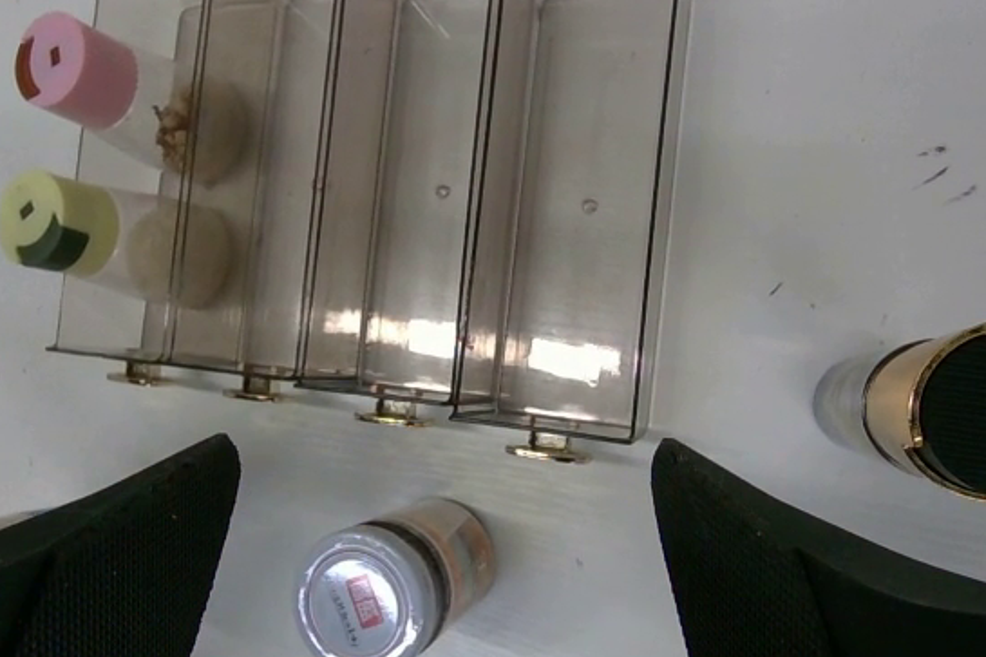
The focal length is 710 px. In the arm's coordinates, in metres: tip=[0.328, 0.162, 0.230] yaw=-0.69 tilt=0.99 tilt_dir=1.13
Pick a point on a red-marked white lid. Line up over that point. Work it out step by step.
Red-marked white lid: at (366, 598)
Spot straight below the gripper: (613, 429)
Offset right in the picture ≈ -0.084 m
Offset up in the picture ≈ -0.067 m
Picture right, in the arm's axes = (cos(yaw), sin(yaw)) = (cos(-0.69), sin(-0.69)) = (0.771, -0.637)
Picture up, in the arm's axes = (-sin(yaw), cos(yaw)) = (0.637, 0.771)
Move = offset right · picture right + offset up · picture up = -0.084 · (0.771, -0.637) + (-0.067) · (0.637, 0.771) = (-0.107, 0.002) m
Goal = tip + move = (0.328, 0.162) + (-0.107, 0.002) = (0.221, 0.164) m
Distance to move = √((-0.107)² + 0.002²) = 0.107 m
Lined up already (within 0.02 m)? 0.107 ≥ 0.02, so no
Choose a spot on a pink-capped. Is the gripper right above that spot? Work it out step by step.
Pink-capped: at (76, 71)
Spot straight below the gripper: (613, 429)
Offset right in the picture ≈ -0.227 m
Offset up in the picture ≈ 0.165 m
Picture right, in the arm's axes = (cos(yaw), sin(yaw)) = (cos(-0.69), sin(-0.69)) = (0.771, -0.637)
Picture up, in the arm's axes = (-sin(yaw), cos(yaw)) = (0.637, 0.771)
Move = offset right · picture right + offset up · picture up = -0.227 · (0.771, -0.637) + 0.165 · (0.637, 0.771) = (-0.070, 0.272) m
Goal = tip + move = (0.328, 0.162) + (-0.070, 0.272) = (0.258, 0.434) m
Distance to move = √((-0.070)² + 0.272²) = 0.281 m
Lined up (within 0.02 m)? 0.281 ≥ 0.02, so no
